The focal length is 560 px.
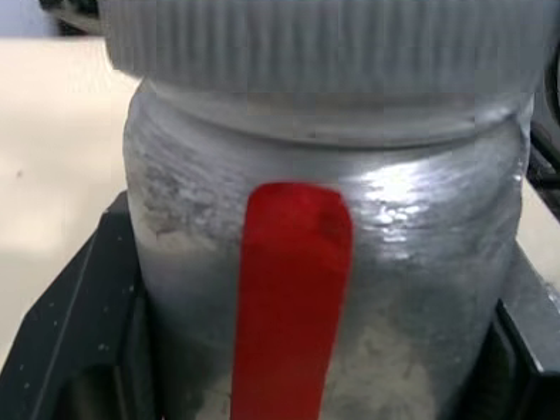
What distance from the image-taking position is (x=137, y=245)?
0.066 metres

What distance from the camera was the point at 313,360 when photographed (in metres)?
0.060

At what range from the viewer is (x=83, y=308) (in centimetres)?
6.3

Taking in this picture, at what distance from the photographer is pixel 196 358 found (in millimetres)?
64

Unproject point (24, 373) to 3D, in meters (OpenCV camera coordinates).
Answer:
(-0.026, 0.017, 0.058)

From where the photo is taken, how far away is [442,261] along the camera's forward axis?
57 mm

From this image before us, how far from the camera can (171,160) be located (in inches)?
2.24

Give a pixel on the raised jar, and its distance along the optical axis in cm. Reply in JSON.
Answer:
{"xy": [320, 288], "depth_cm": 5.6}

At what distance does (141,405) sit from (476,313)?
0.039 metres

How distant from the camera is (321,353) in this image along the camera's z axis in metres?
0.059

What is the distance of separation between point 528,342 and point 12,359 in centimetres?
5.5

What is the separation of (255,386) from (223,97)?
0.102 feet

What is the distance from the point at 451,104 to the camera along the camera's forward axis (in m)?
0.053

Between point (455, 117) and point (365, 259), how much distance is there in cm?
1.6

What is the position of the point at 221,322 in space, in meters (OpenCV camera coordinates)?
(-0.006, 0.012, 0.060)
